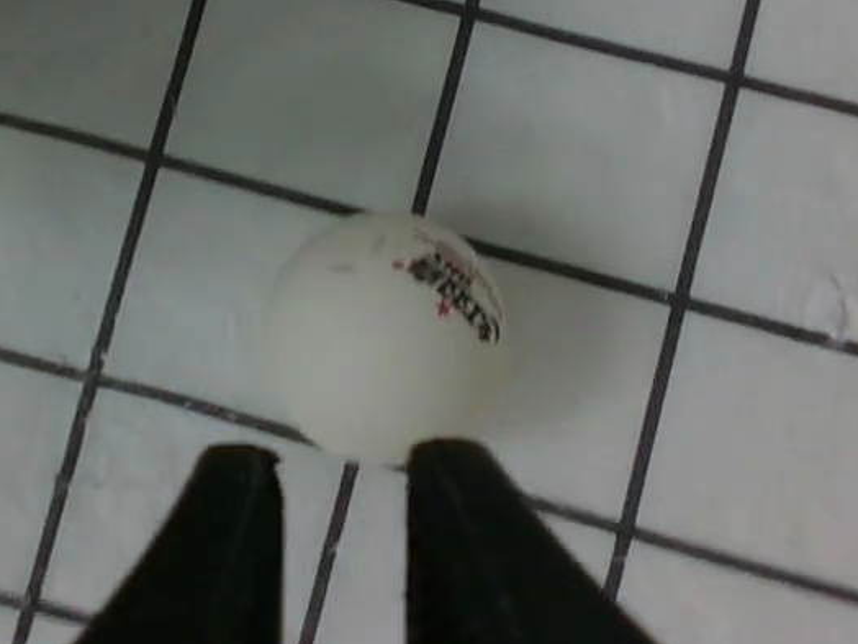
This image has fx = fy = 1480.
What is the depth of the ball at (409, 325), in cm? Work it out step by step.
Real size ≈ 4.0 cm
Edge pixels: (271, 380), (499, 291)
Apparent size = sqrt((499 - 271)^2 + (380 - 291)^2) = 245 px
Depth = focal length * real size / apparent size = 1480 * 4.0 / 245 = 24.2 cm
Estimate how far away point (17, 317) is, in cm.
27.2
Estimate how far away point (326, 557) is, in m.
0.27
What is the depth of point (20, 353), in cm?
27.2
